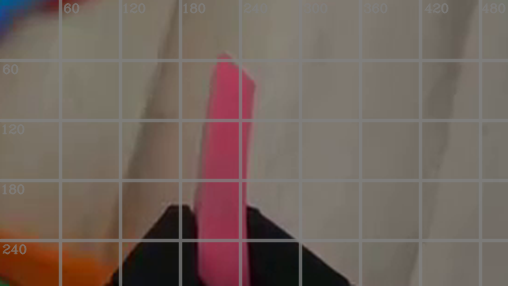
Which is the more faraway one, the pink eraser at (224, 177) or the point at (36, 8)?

the point at (36, 8)

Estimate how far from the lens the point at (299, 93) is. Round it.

roughly 11 inches

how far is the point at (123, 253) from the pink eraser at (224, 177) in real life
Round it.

roughly 7 inches

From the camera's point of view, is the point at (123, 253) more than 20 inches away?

no

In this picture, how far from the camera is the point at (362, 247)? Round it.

roughly 11 inches

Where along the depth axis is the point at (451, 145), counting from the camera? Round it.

roughly 12 inches

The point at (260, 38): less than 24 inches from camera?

yes

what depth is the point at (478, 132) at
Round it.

roughly 12 inches

